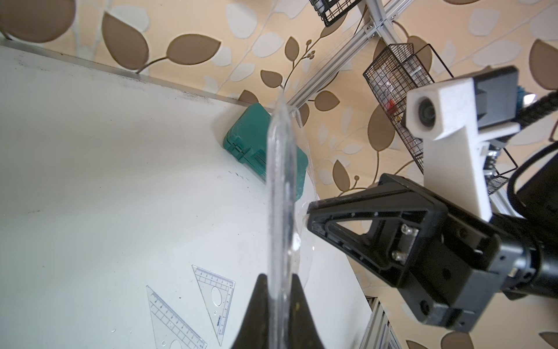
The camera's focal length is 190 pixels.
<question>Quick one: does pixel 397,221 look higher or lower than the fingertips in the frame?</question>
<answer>Pixel 397,221 is higher in the frame.</answer>
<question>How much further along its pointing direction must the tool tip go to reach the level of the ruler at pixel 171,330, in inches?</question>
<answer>The ruler at pixel 171,330: 3.2 in.</answer>
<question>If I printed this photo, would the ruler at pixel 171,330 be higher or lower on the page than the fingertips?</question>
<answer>In the photo, the ruler at pixel 171,330 appears lower than the fingertips.</answer>
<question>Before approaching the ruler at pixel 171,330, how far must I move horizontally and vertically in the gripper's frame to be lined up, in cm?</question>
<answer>Move the gripper 14.2 cm to the left and 20.2 cm down.</answer>
